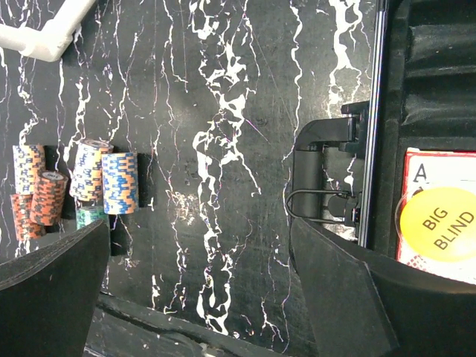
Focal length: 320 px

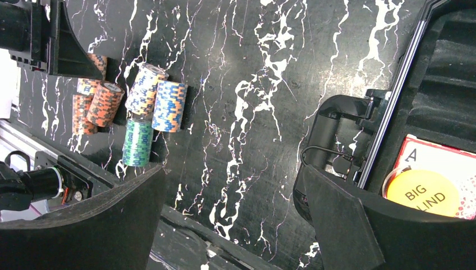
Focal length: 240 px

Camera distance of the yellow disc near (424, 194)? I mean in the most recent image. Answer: 19.9 cm
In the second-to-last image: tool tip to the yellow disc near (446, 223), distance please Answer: 16.4 cm
